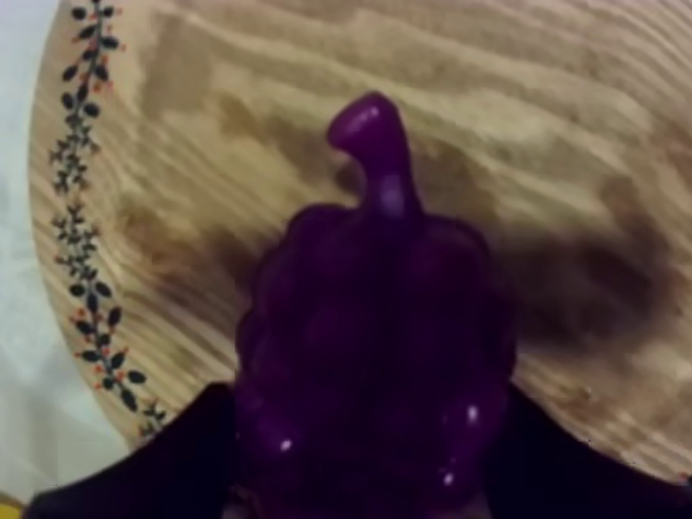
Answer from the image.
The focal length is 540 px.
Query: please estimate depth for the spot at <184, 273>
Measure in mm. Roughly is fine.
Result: 192 mm
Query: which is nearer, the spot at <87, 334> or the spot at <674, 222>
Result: the spot at <674, 222>
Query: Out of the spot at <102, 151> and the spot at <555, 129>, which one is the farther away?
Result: the spot at <102, 151>
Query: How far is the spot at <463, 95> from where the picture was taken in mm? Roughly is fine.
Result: 159 mm
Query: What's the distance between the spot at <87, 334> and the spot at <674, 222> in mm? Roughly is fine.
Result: 226 mm
